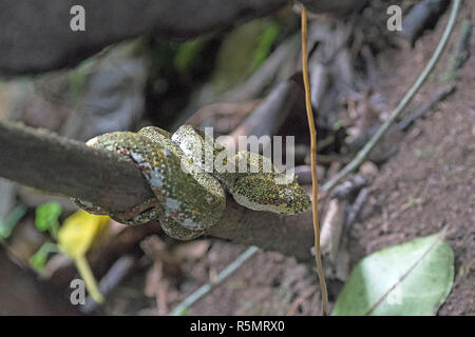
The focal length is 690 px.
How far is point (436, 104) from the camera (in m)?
0.444
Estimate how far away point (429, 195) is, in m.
0.398
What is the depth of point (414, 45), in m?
0.484
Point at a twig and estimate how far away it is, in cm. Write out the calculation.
Location: (314, 165)
Edges: (303, 5), (324, 315)
Size in pixels = sqrt((324 - 303)^2 + (315 - 5)^2) = 311 px
True size ≈ 14.8 cm
Distance = focal length * true size / size in pixels = 690 * 14.8 / 311 = 32.8 cm
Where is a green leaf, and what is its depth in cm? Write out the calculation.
Location: (400, 280)
Edges: (335, 305), (453, 259)
Size in pixels = sqrt((453 - 335)^2 + (305 - 259)^2) = 127 px
True size ≈ 6.6 cm
Distance = focal length * true size / size in pixels = 690 * 6.6 / 127 = 35.9 cm
